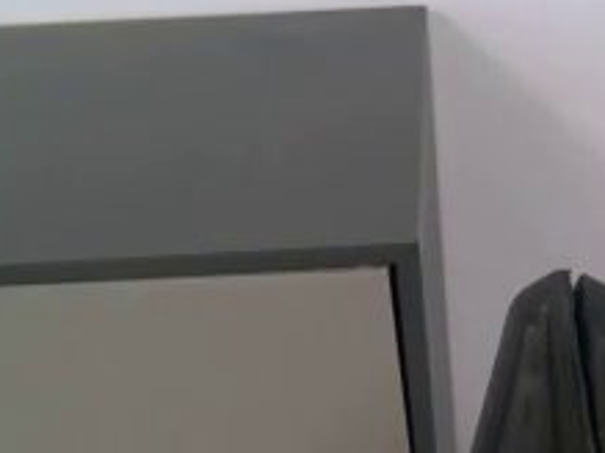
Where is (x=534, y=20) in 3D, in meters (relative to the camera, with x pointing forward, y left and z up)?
(0.578, -0.150, 0.133)

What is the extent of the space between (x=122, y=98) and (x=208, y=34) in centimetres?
9.1

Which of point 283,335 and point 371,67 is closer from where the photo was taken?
point 283,335

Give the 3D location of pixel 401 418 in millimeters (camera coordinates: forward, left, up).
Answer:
(406, -46, -88)

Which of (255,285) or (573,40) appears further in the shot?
(573,40)

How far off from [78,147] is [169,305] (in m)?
0.118

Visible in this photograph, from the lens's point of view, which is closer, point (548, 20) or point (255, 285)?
point (255, 285)

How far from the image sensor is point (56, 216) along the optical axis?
1.356ft

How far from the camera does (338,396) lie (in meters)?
0.402

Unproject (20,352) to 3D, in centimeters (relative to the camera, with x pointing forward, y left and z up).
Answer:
(40.7, 11.6, -5.4)

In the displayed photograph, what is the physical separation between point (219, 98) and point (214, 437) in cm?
17.8

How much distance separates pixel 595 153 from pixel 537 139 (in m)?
0.044

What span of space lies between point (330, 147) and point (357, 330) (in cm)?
9.5

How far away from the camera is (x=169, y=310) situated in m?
0.387

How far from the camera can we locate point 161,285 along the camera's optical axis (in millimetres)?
381

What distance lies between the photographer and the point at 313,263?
1.208 feet

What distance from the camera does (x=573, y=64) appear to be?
1.931 feet

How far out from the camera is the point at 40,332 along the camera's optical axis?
40.1 cm

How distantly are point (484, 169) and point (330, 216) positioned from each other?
0.939 feet

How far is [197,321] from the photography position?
15.32 inches

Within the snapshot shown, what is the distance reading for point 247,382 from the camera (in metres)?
0.404
